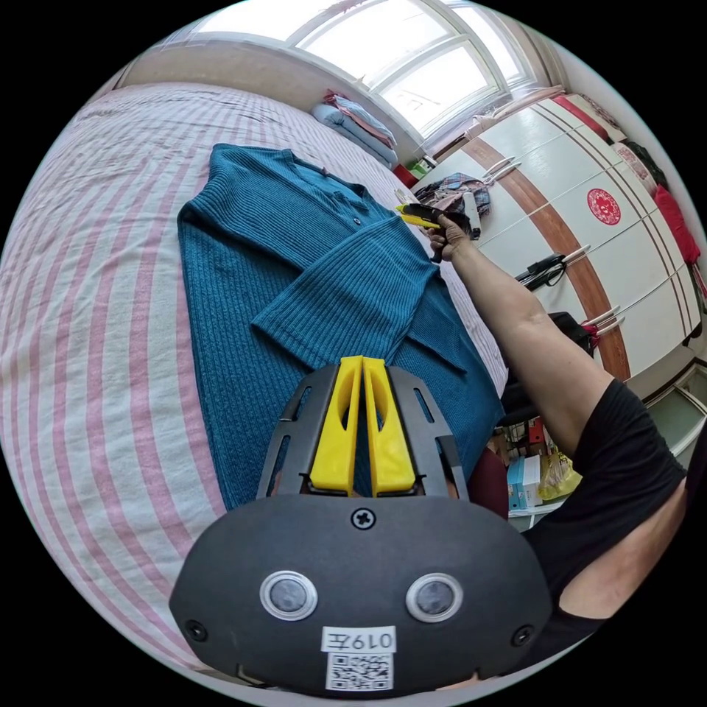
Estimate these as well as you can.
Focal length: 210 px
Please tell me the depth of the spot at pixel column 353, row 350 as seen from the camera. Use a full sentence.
Seen from the camera, the spot at pixel column 353, row 350 lies at a depth of 26.2 centimetres.
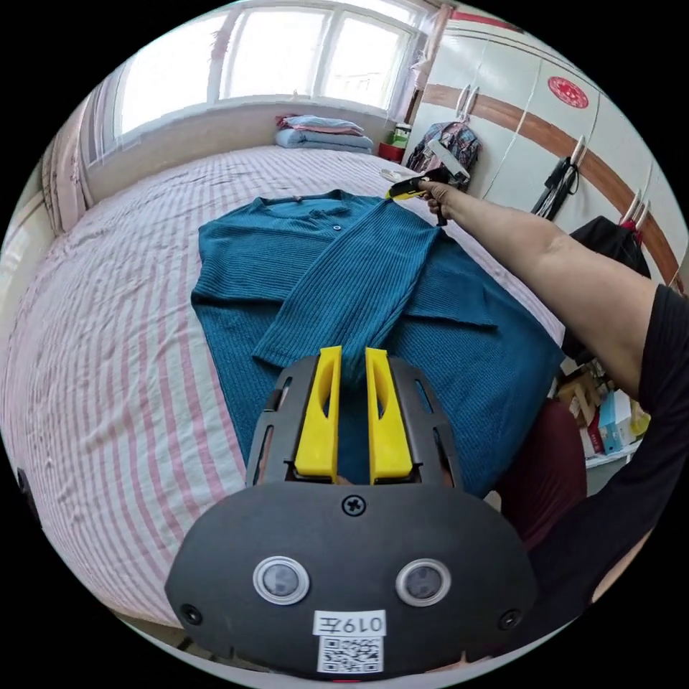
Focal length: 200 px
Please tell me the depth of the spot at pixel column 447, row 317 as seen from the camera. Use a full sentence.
Seen from the camera, the spot at pixel column 447, row 317 lies at a depth of 35.7 centimetres.
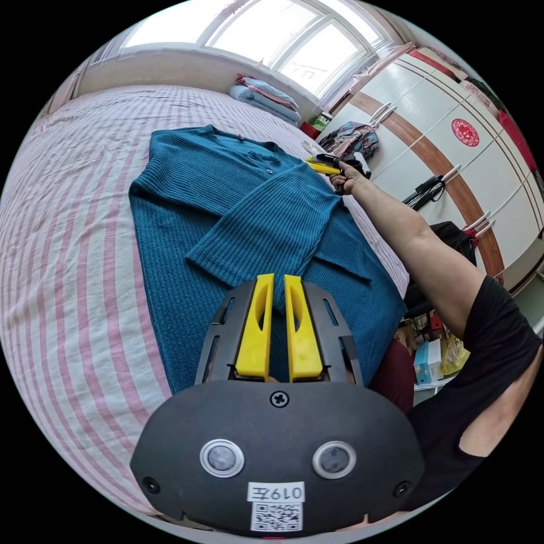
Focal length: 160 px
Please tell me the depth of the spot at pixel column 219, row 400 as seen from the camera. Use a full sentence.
Seen from the camera, the spot at pixel column 219, row 400 lies at a depth of 4.5 centimetres.
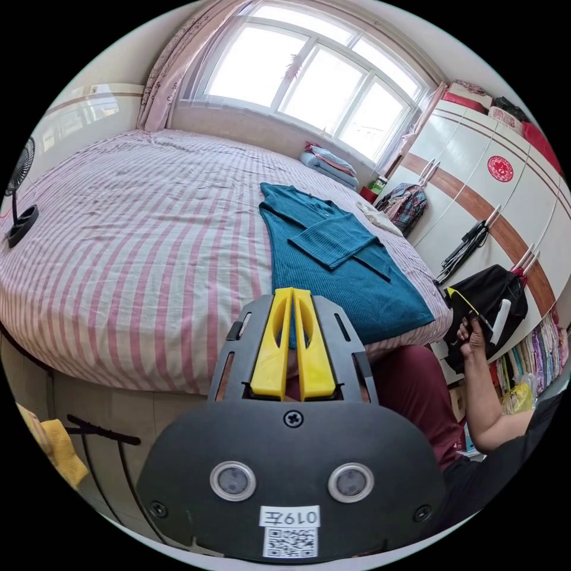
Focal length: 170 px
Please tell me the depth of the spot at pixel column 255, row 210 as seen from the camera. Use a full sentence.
Seen from the camera, the spot at pixel column 255, row 210 lies at a depth of 58.4 centimetres.
